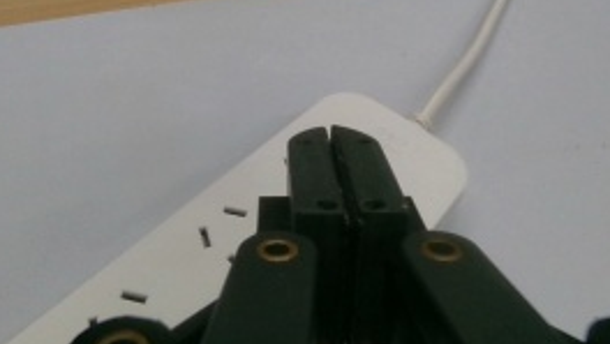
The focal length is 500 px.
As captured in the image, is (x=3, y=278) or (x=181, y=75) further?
(x=181, y=75)

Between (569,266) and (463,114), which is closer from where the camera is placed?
(569,266)

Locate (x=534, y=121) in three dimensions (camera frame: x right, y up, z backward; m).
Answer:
(0.117, 0.026, -0.262)

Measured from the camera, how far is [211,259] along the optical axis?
6.19 inches

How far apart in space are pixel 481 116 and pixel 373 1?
0.108 meters

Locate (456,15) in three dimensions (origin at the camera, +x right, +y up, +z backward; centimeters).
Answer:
(9.5, 10.0, -31.6)

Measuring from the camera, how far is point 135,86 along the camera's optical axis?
24.3cm

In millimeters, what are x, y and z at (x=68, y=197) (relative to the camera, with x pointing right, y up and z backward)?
(-97, -10, -199)

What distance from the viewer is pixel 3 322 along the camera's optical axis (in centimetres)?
16.5

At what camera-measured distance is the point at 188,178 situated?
21.2 centimetres

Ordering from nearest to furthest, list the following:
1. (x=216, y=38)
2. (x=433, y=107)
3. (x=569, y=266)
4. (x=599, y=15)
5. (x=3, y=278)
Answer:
1. (x=3, y=278)
2. (x=569, y=266)
3. (x=433, y=107)
4. (x=216, y=38)
5. (x=599, y=15)

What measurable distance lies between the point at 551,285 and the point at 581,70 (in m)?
0.152

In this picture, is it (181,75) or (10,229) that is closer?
(10,229)

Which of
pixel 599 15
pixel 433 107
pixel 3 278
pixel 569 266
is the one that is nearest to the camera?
pixel 3 278

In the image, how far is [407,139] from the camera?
20.0cm

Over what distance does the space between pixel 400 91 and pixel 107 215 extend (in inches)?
6.20

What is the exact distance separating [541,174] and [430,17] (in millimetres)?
125

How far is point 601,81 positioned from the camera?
290 mm

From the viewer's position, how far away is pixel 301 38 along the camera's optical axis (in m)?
0.283

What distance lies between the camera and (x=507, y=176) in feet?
0.774

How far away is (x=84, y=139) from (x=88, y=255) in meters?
0.060

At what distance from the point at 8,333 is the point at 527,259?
194 mm

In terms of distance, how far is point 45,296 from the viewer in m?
0.172
